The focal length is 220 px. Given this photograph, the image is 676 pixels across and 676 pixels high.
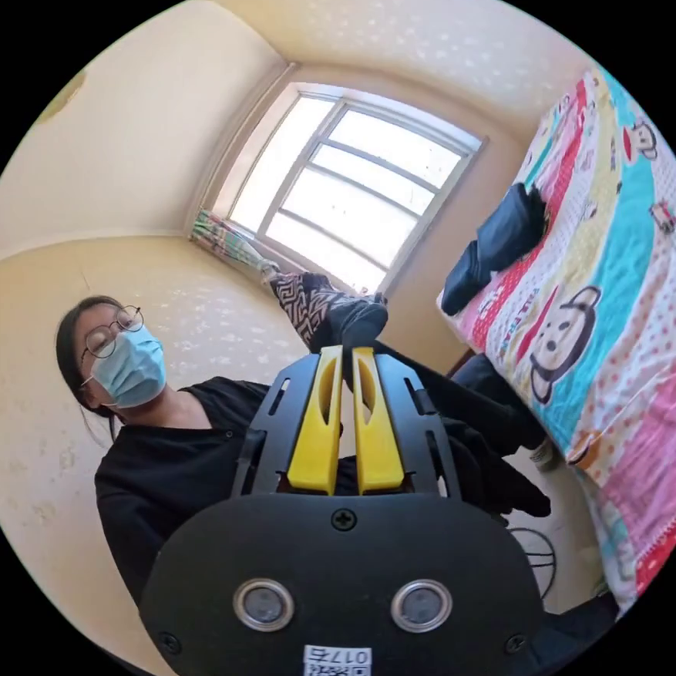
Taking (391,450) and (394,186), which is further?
(394,186)

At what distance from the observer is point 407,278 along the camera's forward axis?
2197 millimetres

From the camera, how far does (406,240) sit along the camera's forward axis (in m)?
2.223

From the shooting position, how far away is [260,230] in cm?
277.4

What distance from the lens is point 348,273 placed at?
257.9 cm

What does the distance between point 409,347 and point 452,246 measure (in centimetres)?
117.6

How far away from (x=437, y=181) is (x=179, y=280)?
9.638 feet

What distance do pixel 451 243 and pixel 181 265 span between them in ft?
9.670

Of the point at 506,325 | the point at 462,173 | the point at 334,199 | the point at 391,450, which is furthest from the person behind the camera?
the point at 334,199

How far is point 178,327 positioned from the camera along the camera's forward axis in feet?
4.480

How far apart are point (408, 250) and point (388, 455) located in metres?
2.435

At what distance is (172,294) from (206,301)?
326 mm

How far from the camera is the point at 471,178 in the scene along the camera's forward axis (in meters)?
1.628

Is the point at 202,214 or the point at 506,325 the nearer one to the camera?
the point at 506,325

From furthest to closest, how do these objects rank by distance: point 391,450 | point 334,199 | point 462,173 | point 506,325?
point 334,199
point 462,173
point 506,325
point 391,450

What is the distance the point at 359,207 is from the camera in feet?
7.637

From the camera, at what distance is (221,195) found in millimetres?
2634

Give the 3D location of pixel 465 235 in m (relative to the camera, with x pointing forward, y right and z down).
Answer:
(1.829, 1.255, -1.047)

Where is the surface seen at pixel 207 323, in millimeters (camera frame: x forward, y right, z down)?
(1569, -1042, -130)

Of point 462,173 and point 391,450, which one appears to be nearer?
point 391,450

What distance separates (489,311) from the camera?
2.214 ft

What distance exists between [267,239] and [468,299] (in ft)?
8.830

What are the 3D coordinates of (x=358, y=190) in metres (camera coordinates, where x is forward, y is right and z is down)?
(2.268, 0.224, -1.755)
